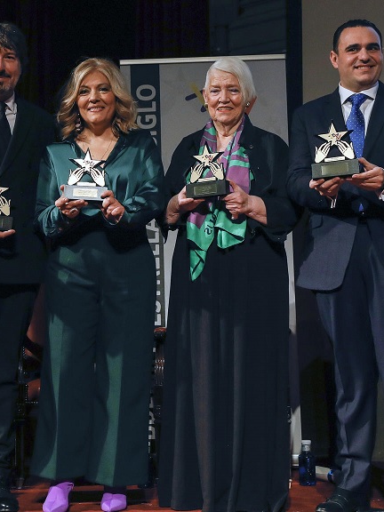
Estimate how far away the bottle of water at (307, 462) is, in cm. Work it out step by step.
Endpoints: (305, 439), (308, 486)
Real size ~ 22.0 cm
Size in the image = sqrt((308 - 305)**2 + (486 - 439)**2) = 47 px
Focal length ~ 870 px
Distance = focal length * real size / size in the image = 870 * 22.0 / 47 = 407.2 cm
